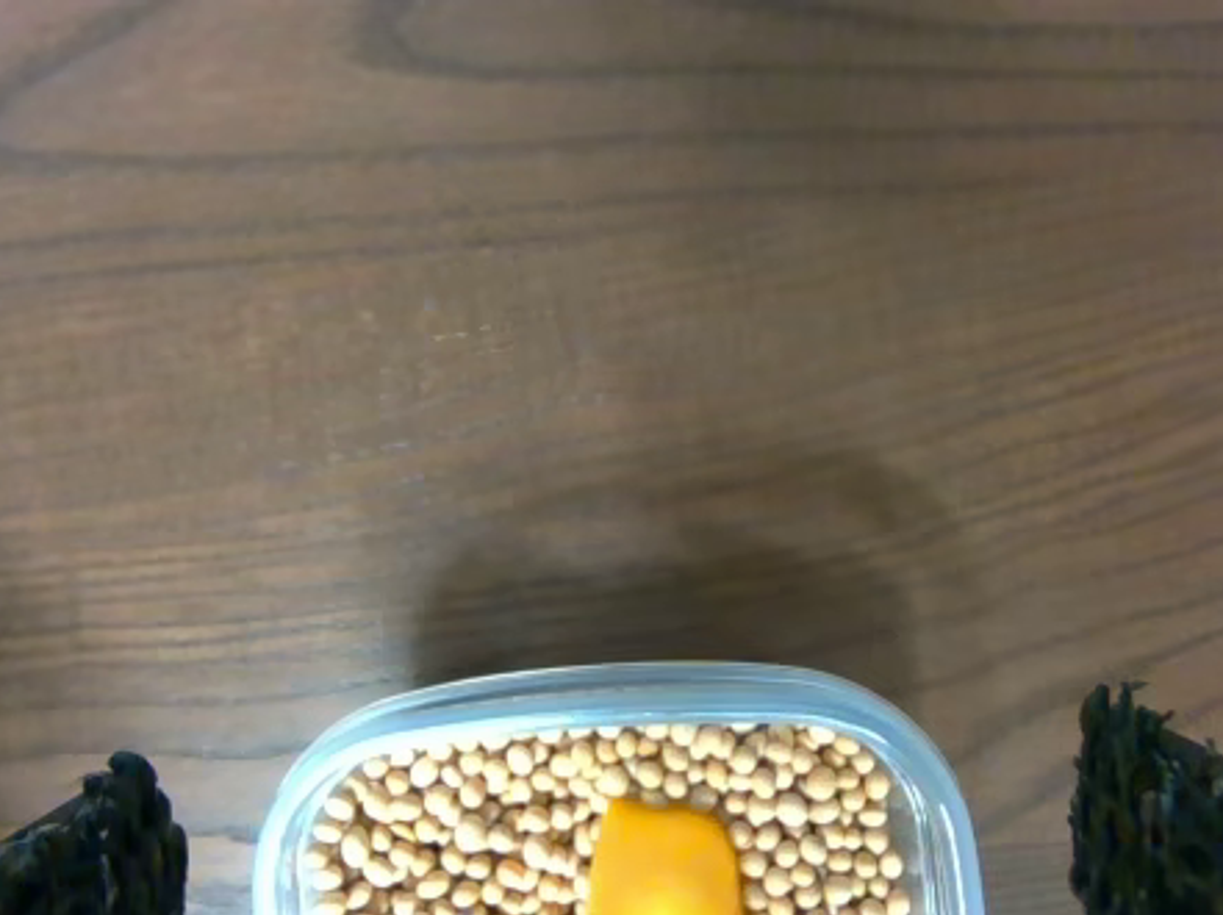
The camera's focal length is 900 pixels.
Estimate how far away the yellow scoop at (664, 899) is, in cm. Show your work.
Real span: about 3.3 cm
Edges: (589, 899), (739, 899)
Span in the image = 739 - 589 = 150 px
Distance from the camera = focal length * real span / span in the image = 900 * 3.3 / 150 = 19.8 cm
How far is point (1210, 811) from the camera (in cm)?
7.4
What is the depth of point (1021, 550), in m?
0.260
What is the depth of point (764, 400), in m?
0.263
